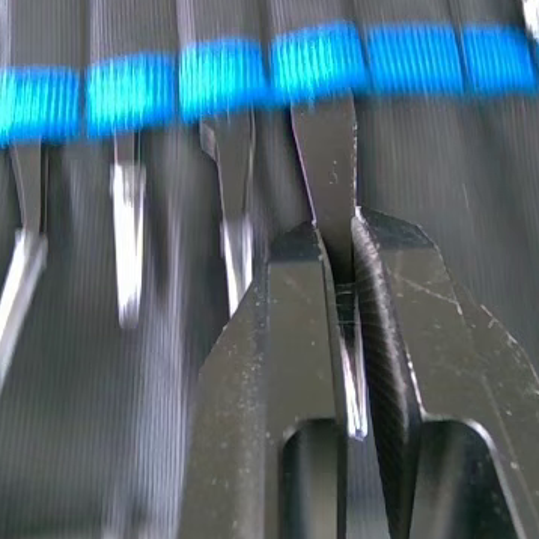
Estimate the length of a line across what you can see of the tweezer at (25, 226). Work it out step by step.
True size ≈ 4.3 cm
Endpoints: (5, 379), (36, 143)
Size in the image = sqrt((36 - 5)^2 + (379 - 143)^2) = 238 px
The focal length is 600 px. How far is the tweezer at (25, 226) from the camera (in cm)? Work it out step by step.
Distance = focal length * true size / size in the image = 600 * 4.3 / 238 = 10.8 cm
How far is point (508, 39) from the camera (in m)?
0.119
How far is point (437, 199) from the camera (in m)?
0.111
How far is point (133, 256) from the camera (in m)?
0.109
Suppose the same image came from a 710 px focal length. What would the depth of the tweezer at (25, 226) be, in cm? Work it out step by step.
Distance = focal length * true size / size in the image = 710 * 4.3 / 238 = 12.8 cm
